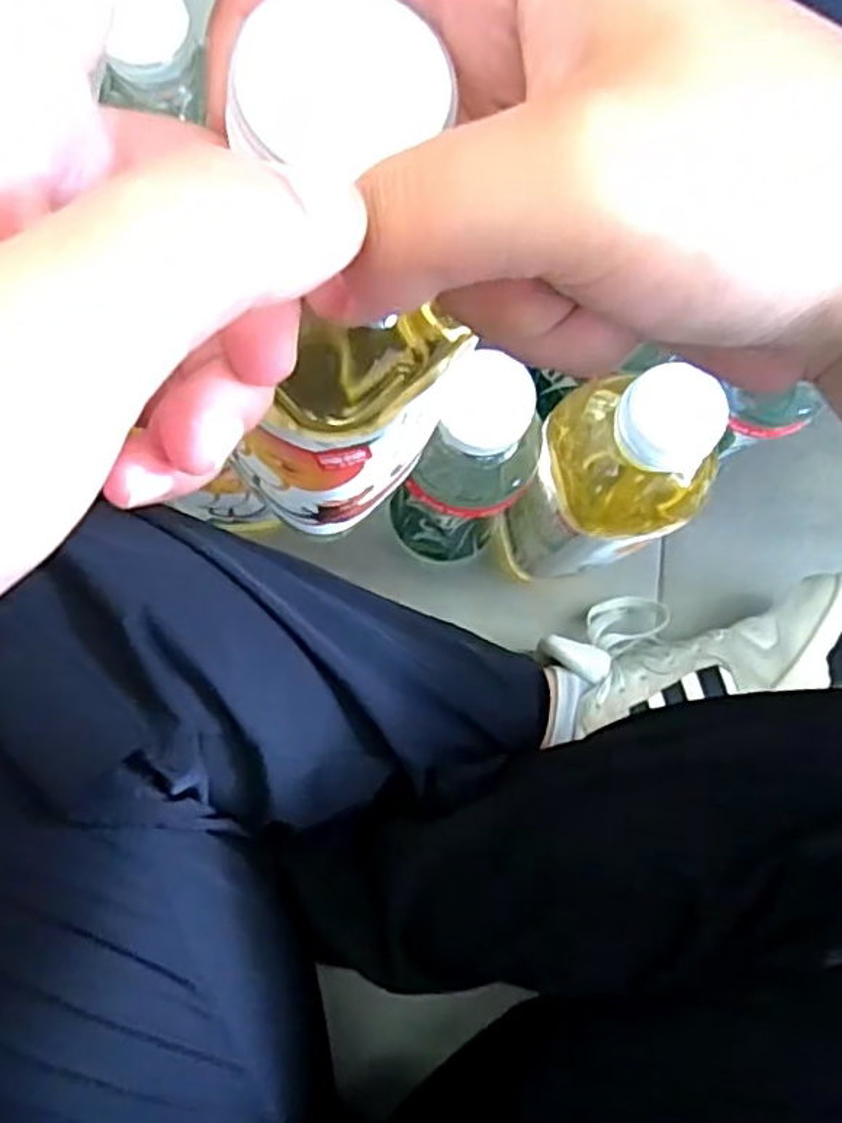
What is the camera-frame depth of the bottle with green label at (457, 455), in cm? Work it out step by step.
Edges: (524, 366), (422, 558)
Physical size parallel to the image plane ≈ 11.1 cm
Size in pixels = √((524 − 422)² + (558 − 366)²) = 217 px
Focal length ≈ 820 px
Depth = focal length × physical size / size in pixels = 820 × 11.1 / 217 = 41.9 cm
